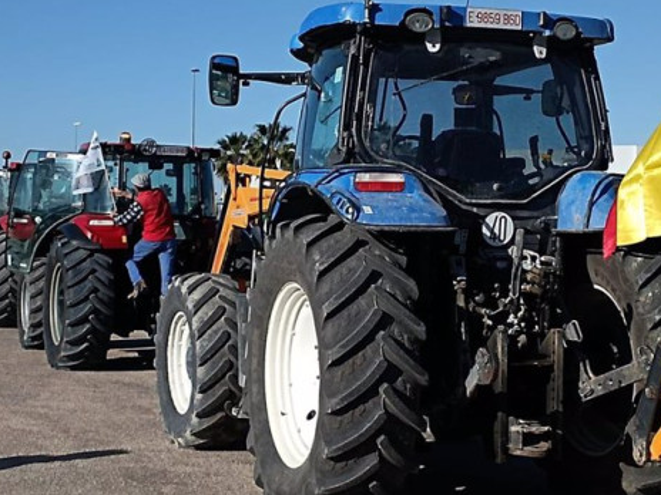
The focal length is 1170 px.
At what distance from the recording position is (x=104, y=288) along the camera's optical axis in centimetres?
1098

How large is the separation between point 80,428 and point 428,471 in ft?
8.79

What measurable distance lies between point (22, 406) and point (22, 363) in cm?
264

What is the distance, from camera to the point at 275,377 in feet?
20.2

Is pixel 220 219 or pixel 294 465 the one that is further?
pixel 220 219

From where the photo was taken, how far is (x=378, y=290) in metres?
5.12

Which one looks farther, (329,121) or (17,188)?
(17,188)

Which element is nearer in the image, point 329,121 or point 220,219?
point 329,121

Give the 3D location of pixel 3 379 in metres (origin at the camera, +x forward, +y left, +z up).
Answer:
(10.88, 3.06, -1.24)

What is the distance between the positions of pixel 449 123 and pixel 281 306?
1.33 meters

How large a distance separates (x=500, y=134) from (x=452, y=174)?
0.42 metres

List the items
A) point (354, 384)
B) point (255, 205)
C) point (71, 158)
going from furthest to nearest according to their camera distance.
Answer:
point (71, 158) → point (255, 205) → point (354, 384)

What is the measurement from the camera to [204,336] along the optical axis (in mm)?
7844

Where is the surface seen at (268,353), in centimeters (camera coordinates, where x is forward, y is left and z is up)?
(613, 33, -56)

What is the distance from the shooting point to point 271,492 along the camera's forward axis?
19.0ft

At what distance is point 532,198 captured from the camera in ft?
20.0

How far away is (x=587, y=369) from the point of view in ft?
17.8

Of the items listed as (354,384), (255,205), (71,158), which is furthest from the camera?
(71,158)

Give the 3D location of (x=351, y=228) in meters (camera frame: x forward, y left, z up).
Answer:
(5.34, -0.09, 0.09)

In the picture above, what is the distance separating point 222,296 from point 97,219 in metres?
3.62

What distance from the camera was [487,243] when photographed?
5831mm

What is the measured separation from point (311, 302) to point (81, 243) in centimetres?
615

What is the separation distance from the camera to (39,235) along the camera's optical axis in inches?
495
